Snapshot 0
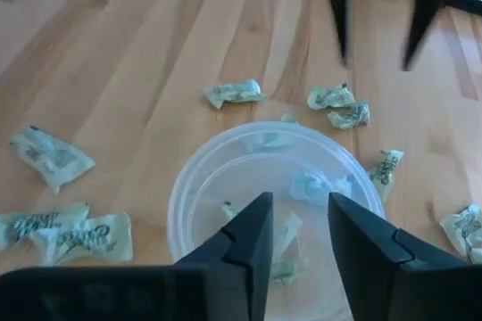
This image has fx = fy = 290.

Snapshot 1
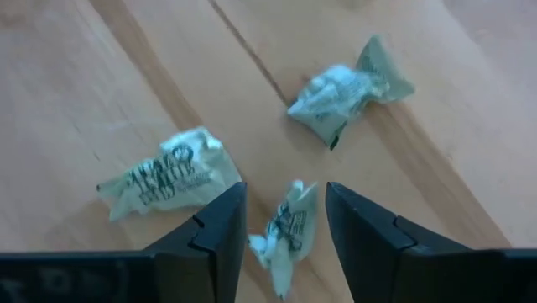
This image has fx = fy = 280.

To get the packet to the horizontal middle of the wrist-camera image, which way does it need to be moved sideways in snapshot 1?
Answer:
right
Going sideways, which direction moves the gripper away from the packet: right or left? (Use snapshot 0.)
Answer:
right
